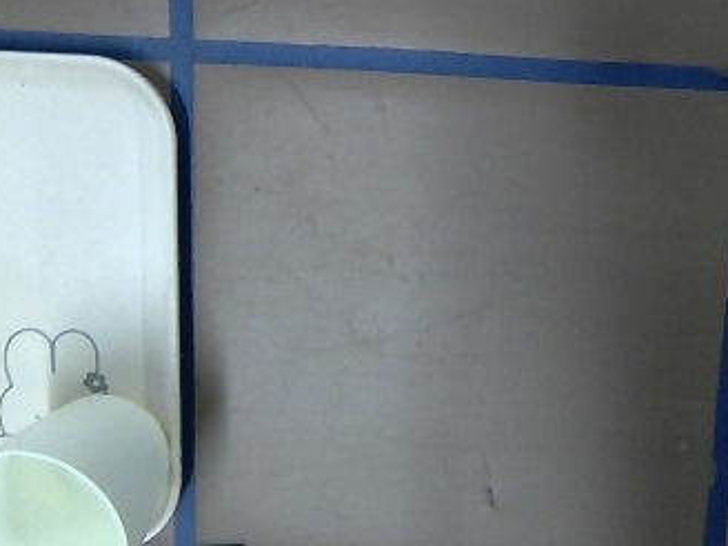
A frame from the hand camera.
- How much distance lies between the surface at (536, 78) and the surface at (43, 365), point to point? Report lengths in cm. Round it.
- about 25 centimetres
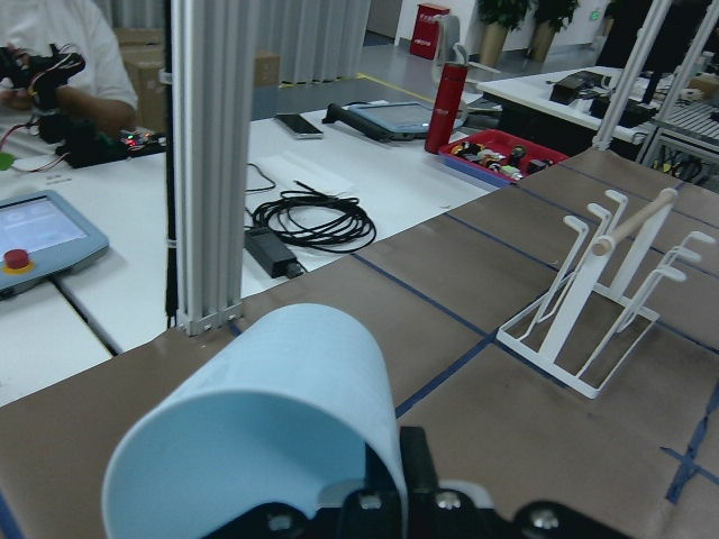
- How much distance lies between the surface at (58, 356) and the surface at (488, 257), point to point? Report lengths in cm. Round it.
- about 60 centimetres
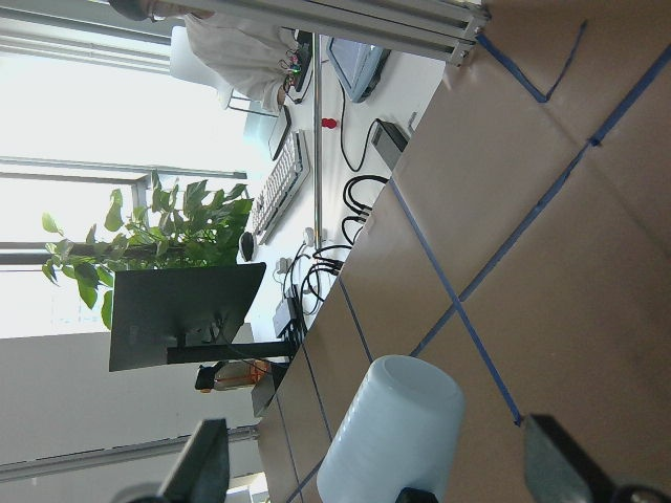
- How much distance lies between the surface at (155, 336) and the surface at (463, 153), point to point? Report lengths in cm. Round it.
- about 91 centimetres
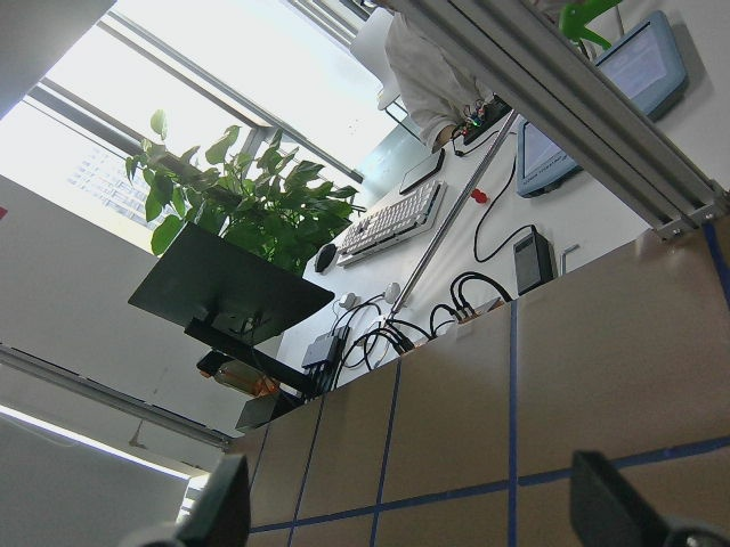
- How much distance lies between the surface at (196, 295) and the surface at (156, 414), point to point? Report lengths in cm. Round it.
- about 36 centimetres
